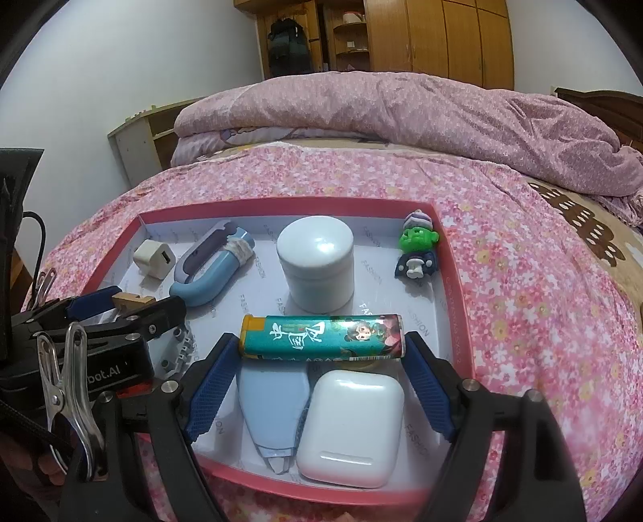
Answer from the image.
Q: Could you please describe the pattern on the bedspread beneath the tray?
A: The bedspread has a pink floral pattern.
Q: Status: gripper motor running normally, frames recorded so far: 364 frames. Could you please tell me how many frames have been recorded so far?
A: 364 frames
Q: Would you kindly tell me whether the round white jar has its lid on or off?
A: The round white jar has its lid on.
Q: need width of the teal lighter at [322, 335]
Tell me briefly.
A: In reality, the teal lighter at [322, 335] is 0.022 m wide.
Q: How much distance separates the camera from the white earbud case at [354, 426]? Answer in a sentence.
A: Seen from the camera, the white earbud case at [354, 426] lies at a depth of 0.087 m.
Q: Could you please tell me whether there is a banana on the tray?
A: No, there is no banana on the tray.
